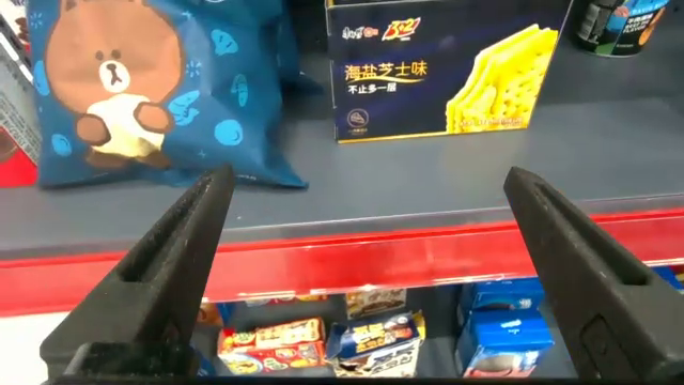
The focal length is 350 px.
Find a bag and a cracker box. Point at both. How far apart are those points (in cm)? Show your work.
Bag: at (140, 87), depth ≈ 21.9 cm
Cracker box: at (444, 70), depth ≈ 25.8 cm
Gap in the image plane ≈ 20.4 cm
Depth gap = 25.8 - 21.9 = 3.9 cm
Straight-line distance = √(gap in the image plane² + depth gap²) = √(20.4² + 3.9²) = 20.8 cm
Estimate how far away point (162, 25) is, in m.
0.21
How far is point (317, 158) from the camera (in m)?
0.29
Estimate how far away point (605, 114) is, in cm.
31.5
